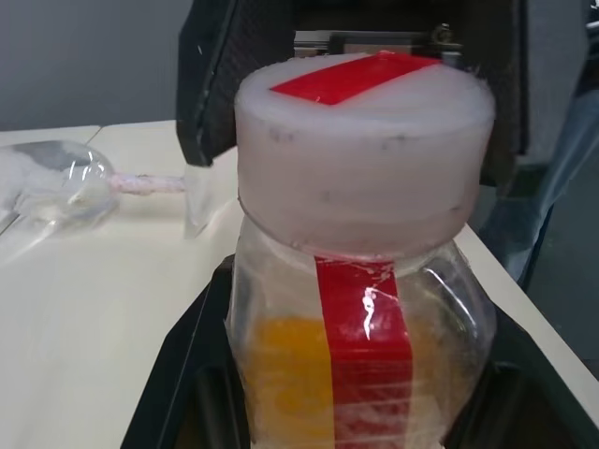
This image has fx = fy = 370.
Input: how much further is the spot at pixel <517, 296> than the spot at pixel <164, 358> from the cam
Answer in a sentence.
Output: Along the optical axis, the spot at pixel <517, 296> is offset behind the spot at pixel <164, 358> by 18.7 cm.
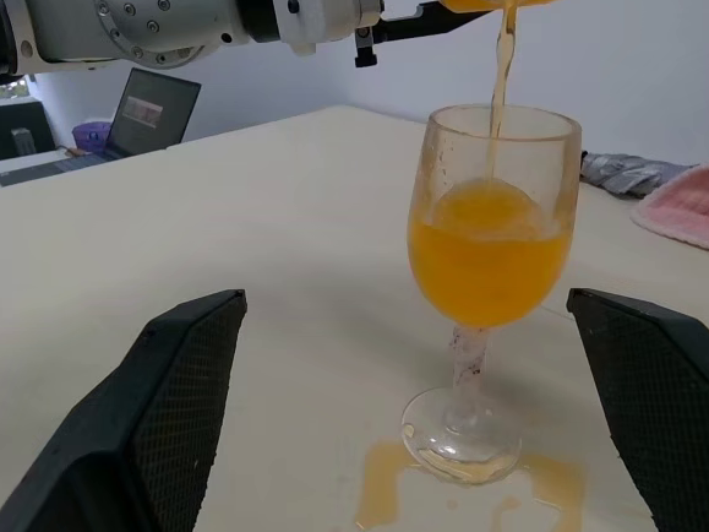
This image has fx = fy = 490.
Input: how much further is the spot at pixel <675, 226> than the spot at pixel <162, 47> from the cam
Answer in a sentence.
Output: Along the optical axis, the spot at pixel <675, 226> is offset behind the spot at pixel <162, 47> by 23.1 cm.
